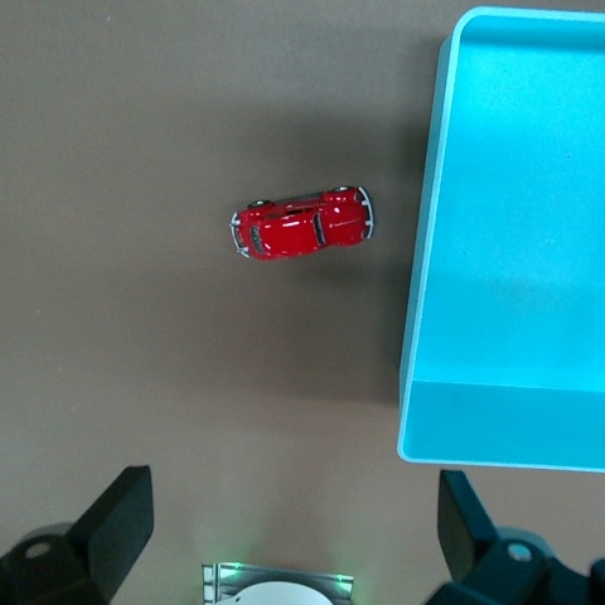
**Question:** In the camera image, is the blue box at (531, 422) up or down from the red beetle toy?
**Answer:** down

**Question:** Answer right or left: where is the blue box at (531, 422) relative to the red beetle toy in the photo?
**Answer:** right

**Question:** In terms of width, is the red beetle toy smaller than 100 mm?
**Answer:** yep

